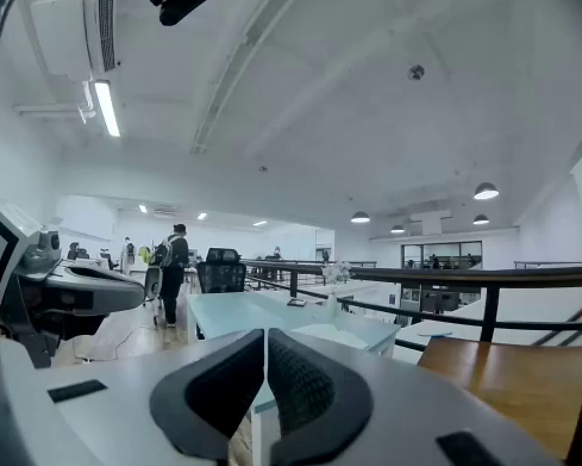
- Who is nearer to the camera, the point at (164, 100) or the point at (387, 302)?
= point at (164, 100)
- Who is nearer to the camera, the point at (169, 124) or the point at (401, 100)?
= point at (401, 100)
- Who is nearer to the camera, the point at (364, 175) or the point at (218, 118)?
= point at (218, 118)
